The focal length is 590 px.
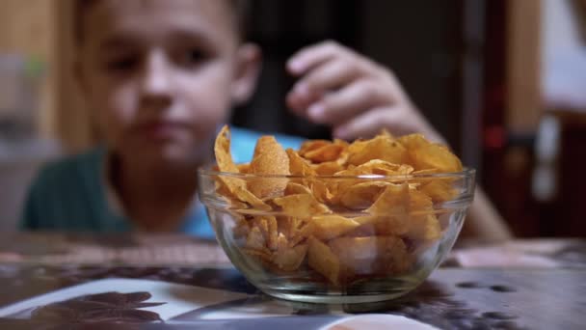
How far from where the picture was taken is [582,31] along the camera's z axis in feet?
6.74

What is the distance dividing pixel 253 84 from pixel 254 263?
98 cm

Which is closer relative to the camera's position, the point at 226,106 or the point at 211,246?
the point at 211,246

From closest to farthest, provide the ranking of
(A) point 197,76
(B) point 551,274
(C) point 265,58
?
1. (B) point 551,274
2. (A) point 197,76
3. (C) point 265,58

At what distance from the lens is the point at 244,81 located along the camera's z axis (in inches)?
51.1

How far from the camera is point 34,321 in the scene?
0.38 metres

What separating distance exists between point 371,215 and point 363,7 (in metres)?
3.06

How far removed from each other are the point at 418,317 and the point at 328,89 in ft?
1.67

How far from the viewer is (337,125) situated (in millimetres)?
841

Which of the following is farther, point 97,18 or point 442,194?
point 97,18

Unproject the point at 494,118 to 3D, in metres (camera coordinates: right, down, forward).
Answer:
(0.64, -0.15, 1.89)

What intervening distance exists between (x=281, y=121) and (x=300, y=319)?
3.05m

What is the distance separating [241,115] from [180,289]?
299 cm

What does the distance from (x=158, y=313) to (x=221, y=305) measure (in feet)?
0.15

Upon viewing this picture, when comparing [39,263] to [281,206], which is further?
[39,263]

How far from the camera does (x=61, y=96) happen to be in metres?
2.19

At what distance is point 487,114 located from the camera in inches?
76.0

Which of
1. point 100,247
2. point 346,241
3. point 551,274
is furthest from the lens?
point 100,247

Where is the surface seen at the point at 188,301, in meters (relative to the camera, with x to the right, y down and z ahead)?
(-0.08, 0.10, 0.43)

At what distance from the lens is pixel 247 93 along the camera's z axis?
131cm

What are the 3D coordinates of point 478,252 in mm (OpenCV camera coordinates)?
(204, 96, 651)

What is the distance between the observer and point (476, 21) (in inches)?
99.7

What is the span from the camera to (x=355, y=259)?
38cm
